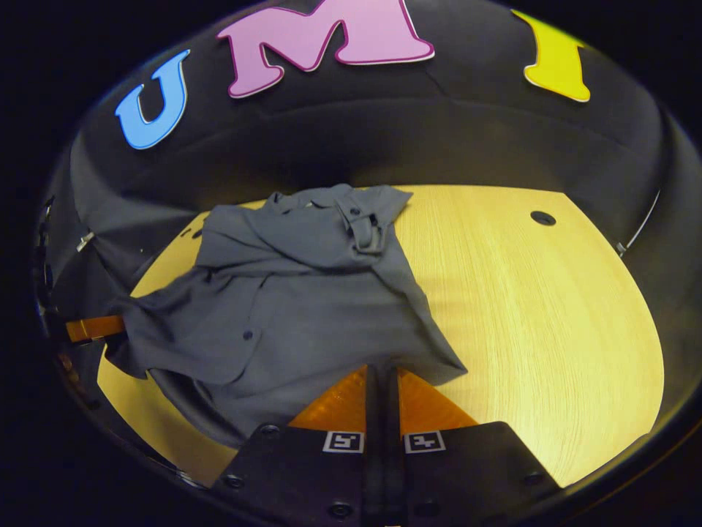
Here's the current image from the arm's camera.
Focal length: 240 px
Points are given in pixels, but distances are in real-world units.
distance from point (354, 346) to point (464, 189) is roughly 43.4 centimetres
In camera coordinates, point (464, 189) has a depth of 44.9 centimetres.
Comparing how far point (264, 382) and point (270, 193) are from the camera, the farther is point (270, 193).
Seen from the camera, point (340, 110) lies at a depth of 33.4 centimetres.
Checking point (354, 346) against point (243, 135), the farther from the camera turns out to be point (243, 135).
